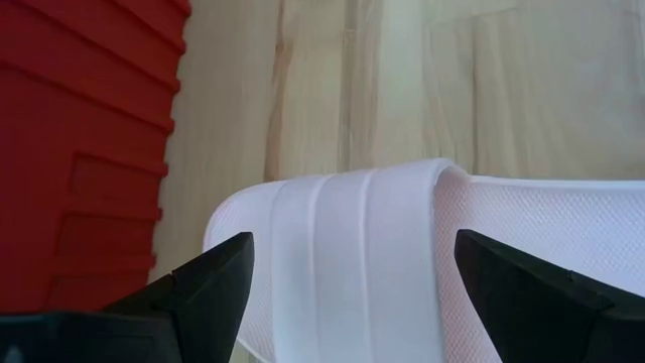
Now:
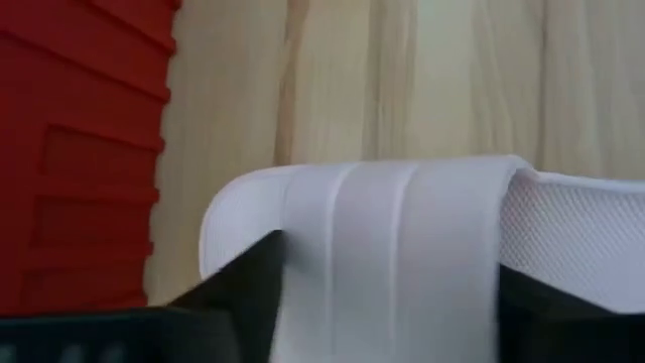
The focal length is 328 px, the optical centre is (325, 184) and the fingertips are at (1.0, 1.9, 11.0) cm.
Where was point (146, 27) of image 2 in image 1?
[156, 70]
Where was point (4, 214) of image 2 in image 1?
[37, 226]
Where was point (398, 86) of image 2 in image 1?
[365, 116]
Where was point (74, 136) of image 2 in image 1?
[94, 162]
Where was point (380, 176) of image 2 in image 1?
[347, 185]
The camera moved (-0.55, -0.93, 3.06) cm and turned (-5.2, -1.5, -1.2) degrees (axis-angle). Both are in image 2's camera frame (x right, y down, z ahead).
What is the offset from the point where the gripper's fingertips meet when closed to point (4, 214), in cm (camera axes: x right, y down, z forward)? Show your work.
Same point in image 1: (37, 226)
Lens distortion: small
Without the rotation = (37, 226) rotated by (5.2, 1.5, 1.2) degrees = (53, 190)
Shift in x = 53 − 4 = 49 px
Pixels from centre = 53 − 325 = -272 px
Depth = (focal length × move right − pixels from centre × move ahead) ÷ shift = (328 × (-0.55) − (-272) × 3.06) ÷ 49 = (-180.4 − (-832.32)) ÷ 49 = 651.92 ÷ 49 = 13.3 cm
Right of the camera ≈ -13.2 cm
Down from the camera ≈ 1.2 cm
From the fingertips = (right, down, depth) − fingertips = (-13.2, 1.2, 13.3) − (1.0, 1.9, 11.0) = (-14.2, -0.7, 2.3) cm
Between the fingers? no
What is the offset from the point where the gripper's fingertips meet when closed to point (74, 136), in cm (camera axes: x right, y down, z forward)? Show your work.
Same point in image 1: (94, 162)
Lens distortion: small
Without the rotation = (94, 162) rotated by (5.2, 1.5, 1.2) degrees = (105, 128)
Shift in x = 105 − 74 = 31 px
Pixels from centre = 105 − 325 = -220 px
Depth = (focal length × move right − pixels from centre × move ahead) ÷ shift = (328 × (-0.55) − (-220) × 3.06) ÷ 31 = (-180.4 − (-673.2)) ÷ 31 = 492.8 ÷ 31 = 15.9 cm
Right of the camera ≈ -12.4 cm
Down from the camera ≈ -2.4 cm
From the fingertips = (right, down, depth) − fingertips = (-12.4, -2.4, 15.9) − (1.0, 1.9, 11.0) = (-13.4, -4.3, 4.9) cm
Between the fingers? no
